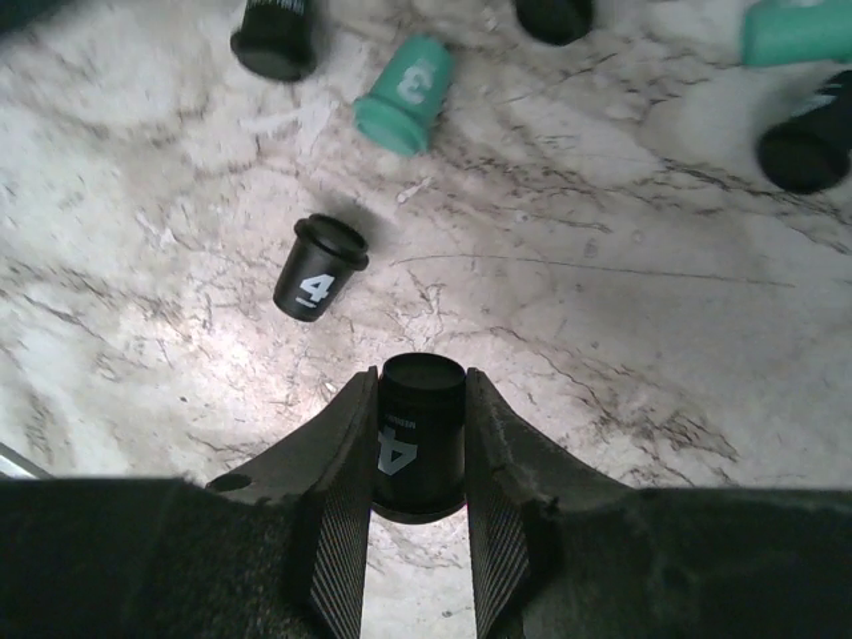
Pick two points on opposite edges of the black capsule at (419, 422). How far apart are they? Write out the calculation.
Physical size ≈ 4.8 cm
Edge pixels: (419, 353), (419, 523)
Apparent size = 523 - 353 = 170 px
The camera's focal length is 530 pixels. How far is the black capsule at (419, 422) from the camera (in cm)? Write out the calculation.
Distance from the camera = focal length × physical size / apparent size = 530 × 4.8 / 170 = 15.0 cm
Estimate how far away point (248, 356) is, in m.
0.266
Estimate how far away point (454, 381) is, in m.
0.143
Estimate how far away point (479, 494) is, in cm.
9.4
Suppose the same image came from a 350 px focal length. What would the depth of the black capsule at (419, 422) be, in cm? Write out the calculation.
Distance from the camera = focal length × physical size / apparent size = 350 × 4.8 / 170 = 9.9 cm
